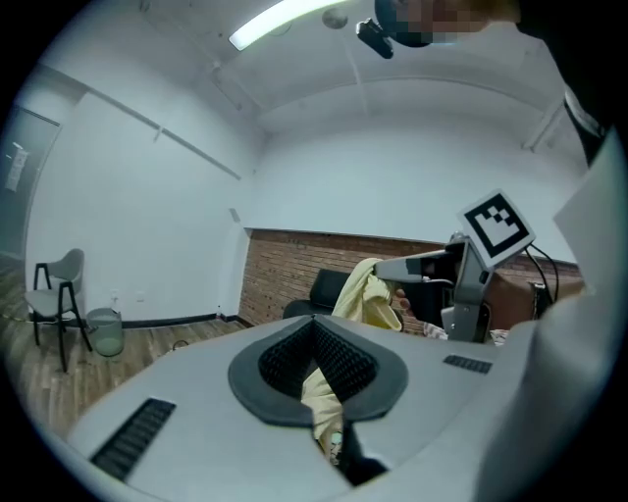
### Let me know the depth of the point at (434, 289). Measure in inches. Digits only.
5.4

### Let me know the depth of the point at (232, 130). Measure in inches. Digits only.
59.4

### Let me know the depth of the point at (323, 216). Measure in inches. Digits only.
56.0

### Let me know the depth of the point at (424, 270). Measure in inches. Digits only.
5.5

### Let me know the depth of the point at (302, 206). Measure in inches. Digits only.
60.8

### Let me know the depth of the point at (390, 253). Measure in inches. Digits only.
48.7

